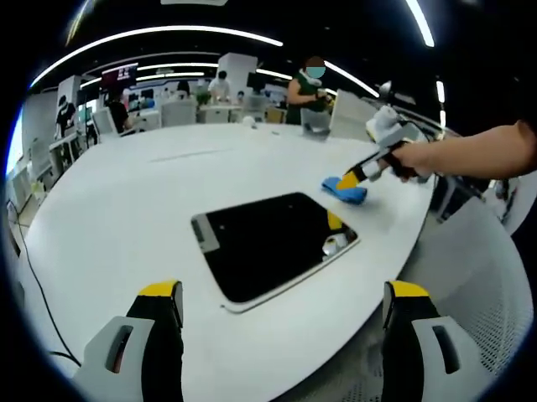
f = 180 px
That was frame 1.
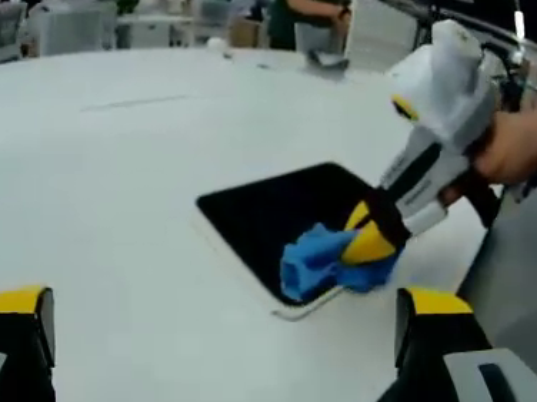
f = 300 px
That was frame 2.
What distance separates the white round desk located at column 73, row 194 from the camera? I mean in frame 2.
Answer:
About 277 mm
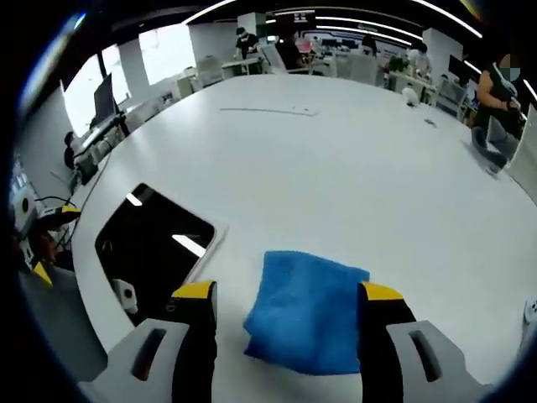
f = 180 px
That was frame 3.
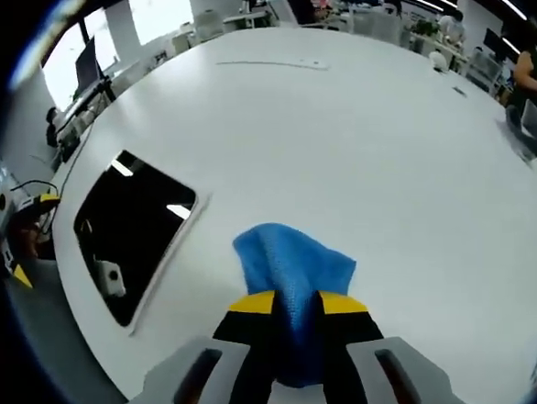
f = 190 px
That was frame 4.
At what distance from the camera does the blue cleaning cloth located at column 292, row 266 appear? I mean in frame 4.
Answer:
About 110 mm
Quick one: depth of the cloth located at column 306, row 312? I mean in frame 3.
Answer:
About 117 mm
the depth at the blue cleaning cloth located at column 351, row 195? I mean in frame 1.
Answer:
About 381 mm
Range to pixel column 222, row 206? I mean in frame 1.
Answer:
About 297 mm
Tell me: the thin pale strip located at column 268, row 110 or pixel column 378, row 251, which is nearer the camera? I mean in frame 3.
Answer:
Pixel column 378, row 251
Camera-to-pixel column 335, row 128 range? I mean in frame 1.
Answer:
About 1208 mm
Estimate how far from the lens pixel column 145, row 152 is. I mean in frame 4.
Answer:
About 235 mm
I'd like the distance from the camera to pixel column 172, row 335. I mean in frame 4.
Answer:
About 114 mm
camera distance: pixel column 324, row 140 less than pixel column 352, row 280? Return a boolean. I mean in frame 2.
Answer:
False
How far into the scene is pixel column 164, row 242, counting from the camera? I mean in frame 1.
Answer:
About 206 mm
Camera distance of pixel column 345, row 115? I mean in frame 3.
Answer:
About 371 mm
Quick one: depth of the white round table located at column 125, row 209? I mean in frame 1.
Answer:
About 239 mm
